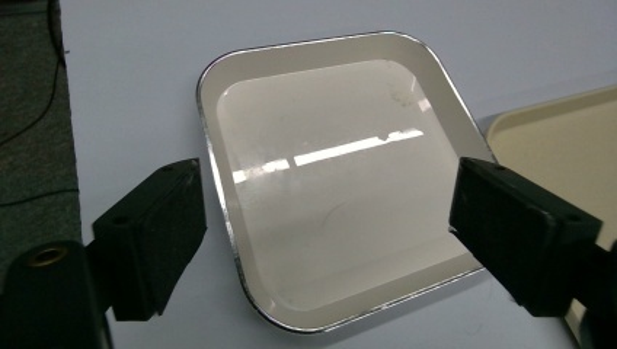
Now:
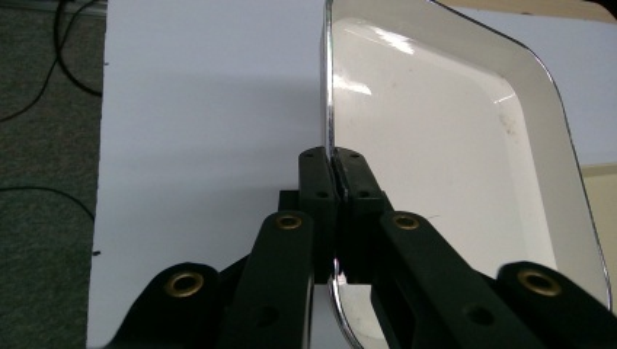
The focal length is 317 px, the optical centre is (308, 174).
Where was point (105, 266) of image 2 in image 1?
hidden
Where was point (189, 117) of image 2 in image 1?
[167, 98]
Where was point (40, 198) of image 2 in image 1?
[73, 200]
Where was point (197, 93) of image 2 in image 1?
[171, 70]
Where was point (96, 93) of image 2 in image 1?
hidden
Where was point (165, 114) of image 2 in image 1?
[139, 100]
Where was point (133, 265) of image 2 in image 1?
hidden
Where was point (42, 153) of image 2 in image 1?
[66, 156]
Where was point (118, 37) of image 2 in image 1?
[74, 20]
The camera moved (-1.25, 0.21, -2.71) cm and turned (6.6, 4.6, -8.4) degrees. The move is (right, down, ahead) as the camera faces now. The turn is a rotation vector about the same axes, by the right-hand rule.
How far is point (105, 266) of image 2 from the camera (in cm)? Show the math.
Same point in image 1: hidden, so can't triangulate
Depth ≈ 15.6 cm
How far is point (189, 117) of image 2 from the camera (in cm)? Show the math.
Same point in image 1: (167, 98)
Lens distortion: small
Corrected for the turn = (167, 98) rotated by (-6.6, -4.6, 8.4) degrees = (150, 112)
Disparity in x = 150 − 189 = -39 px
Pixels from centre = 150 − 308 = -158 px
Depth = (focal length × move right − pixels from centre × move ahead) / disparity = (317 × (-1.25) − (-158) × (-2.71)) / (-39) = (-396.25 − 428.18) / (-39) = -824.43 / (-39) = 21.1 cm
